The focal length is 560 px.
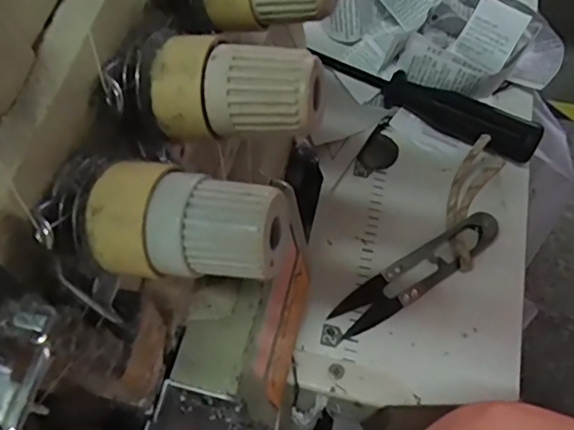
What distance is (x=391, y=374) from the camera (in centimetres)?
27.0

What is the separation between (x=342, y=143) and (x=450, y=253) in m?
0.086

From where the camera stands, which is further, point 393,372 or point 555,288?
point 555,288

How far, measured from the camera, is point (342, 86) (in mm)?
344

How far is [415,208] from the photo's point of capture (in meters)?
0.311

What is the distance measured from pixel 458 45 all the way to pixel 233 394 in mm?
252

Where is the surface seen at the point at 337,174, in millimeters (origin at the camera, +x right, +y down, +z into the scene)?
(28, -23, 316)

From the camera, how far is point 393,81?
1.080 feet

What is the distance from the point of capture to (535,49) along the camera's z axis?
13.98 inches

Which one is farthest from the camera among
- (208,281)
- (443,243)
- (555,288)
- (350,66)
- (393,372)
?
(555,288)

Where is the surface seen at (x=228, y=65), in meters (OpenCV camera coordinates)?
(-0.012, -0.031, 0.115)

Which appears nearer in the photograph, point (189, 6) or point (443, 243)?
point (189, 6)

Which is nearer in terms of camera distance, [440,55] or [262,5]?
[262,5]

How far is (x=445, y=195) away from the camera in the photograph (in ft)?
1.024

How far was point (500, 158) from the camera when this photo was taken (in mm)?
318

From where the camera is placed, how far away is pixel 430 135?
330 mm

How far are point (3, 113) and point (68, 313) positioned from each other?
38 millimetres

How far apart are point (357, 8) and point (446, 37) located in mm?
63

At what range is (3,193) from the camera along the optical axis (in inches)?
3.75

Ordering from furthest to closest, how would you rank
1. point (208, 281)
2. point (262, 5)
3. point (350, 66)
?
point (350, 66) → point (208, 281) → point (262, 5)

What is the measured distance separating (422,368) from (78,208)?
0.213 metres

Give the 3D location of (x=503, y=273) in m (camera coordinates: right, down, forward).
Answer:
(0.114, 0.030, 0.294)
